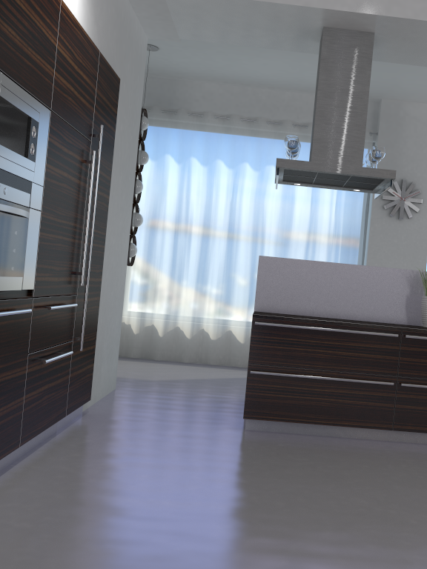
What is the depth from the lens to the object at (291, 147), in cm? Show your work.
Opposite edges: (291, 135), (294, 159)
True size across the view ≈ 20.5 cm
Apparent size = √((294 - 291)² + (159 - 135)²) = 24 px
Focal length ≈ 660 px
Distance from the camera = focal length × true size / apparent size = 660 × 20.5 / 24 = 563.8 cm
